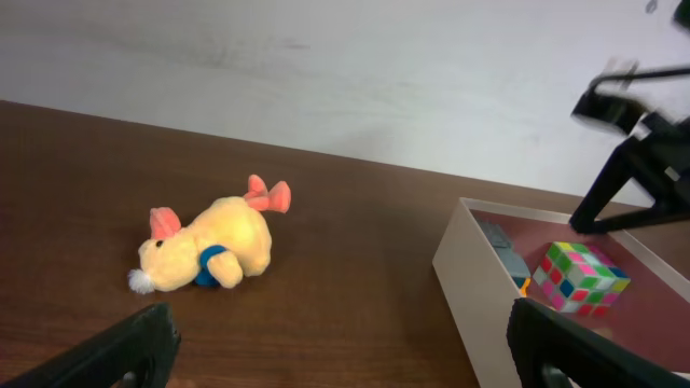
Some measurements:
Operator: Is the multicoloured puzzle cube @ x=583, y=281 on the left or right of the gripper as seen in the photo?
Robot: Right.
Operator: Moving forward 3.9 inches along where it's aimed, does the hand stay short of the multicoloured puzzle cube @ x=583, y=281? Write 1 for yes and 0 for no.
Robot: 1
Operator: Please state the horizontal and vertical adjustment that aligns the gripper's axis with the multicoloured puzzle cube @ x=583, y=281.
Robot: Right: 9.7 inches; down: 6.5 inches.
